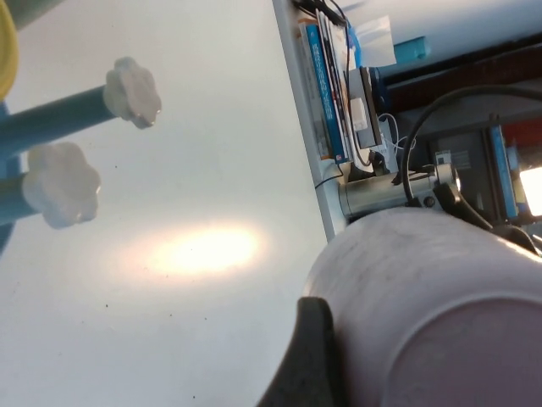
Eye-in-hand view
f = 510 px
Operator: How far into the scene is point column 64, row 71, counting from the camera? Give it in centimetres. Leave out the unit.
Robot: 38.4
Operator: For this image, is point column 372, row 181 less than 200 centimetres away from the camera?
Robot: yes
Operator: In the actual world, point column 372, row 181 is how far from point column 135, row 260? Give it in centimetres. Leave out the unit.
Robot: 74.9
